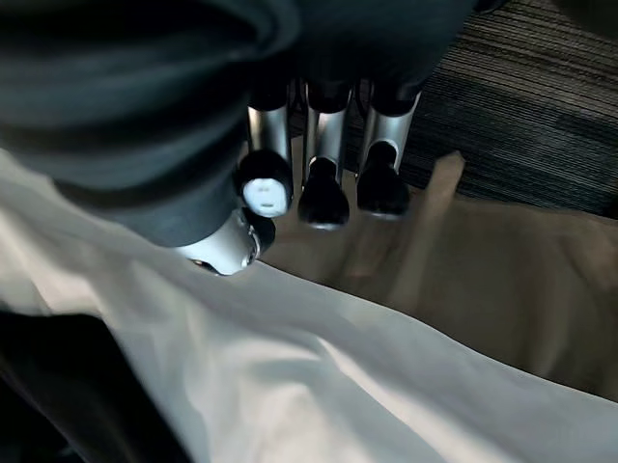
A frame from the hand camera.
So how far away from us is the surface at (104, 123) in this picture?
5 centimetres.

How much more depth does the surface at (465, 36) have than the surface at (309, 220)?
53 centimetres.

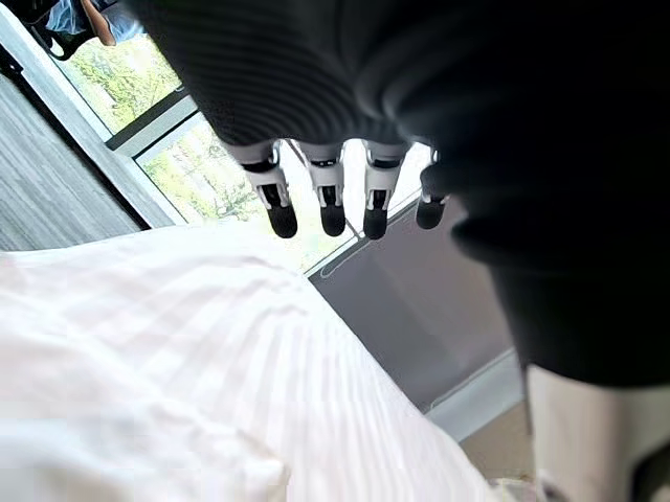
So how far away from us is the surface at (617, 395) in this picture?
6 centimetres.

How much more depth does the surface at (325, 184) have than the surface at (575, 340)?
10 centimetres.

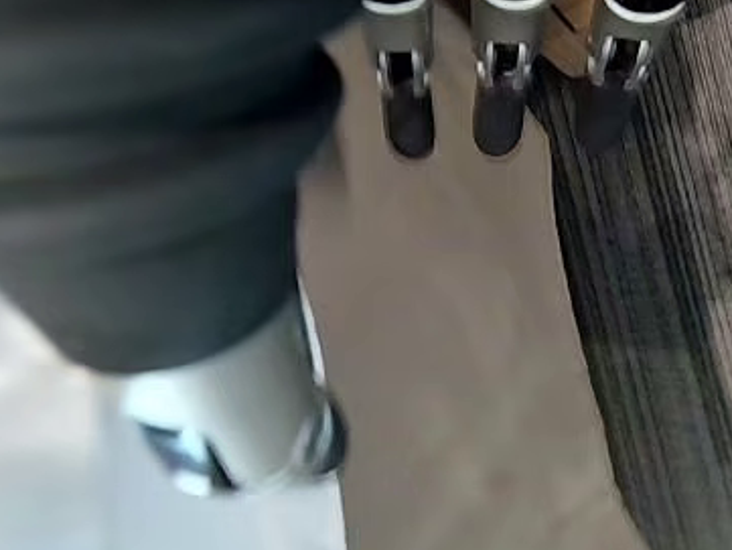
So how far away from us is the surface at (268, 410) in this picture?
11 centimetres.

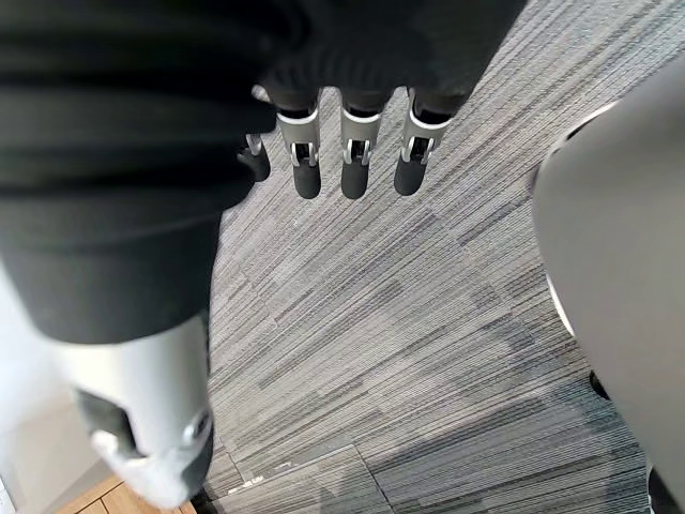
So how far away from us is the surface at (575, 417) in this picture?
52 centimetres.

